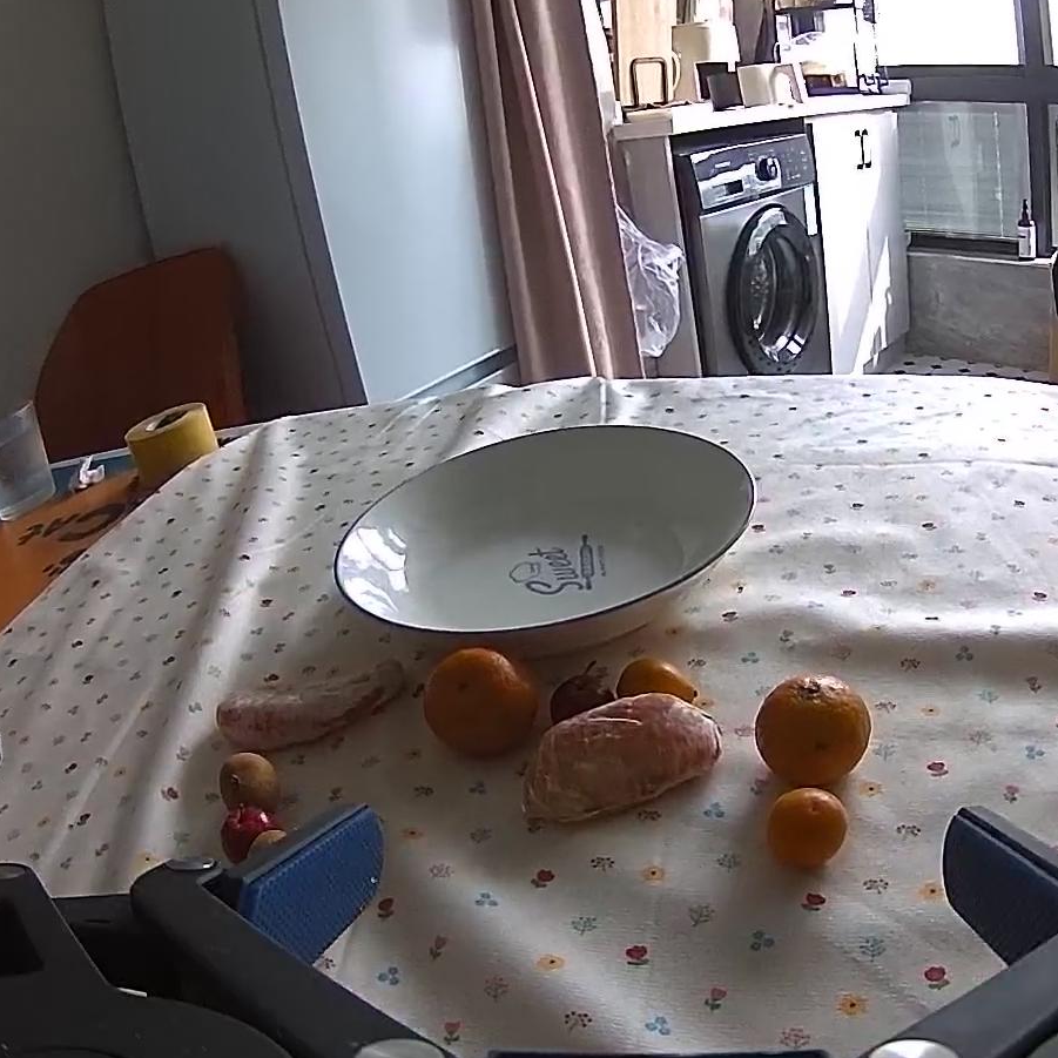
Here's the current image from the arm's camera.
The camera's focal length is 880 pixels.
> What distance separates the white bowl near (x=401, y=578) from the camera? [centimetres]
43 centimetres
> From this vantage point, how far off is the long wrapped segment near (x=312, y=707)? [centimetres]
34 centimetres
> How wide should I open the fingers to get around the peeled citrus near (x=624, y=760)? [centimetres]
4 centimetres
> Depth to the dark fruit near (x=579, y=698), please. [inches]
13 inches
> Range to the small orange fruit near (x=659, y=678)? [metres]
0.33 metres
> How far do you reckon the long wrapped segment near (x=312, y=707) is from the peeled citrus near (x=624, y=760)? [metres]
0.14 metres
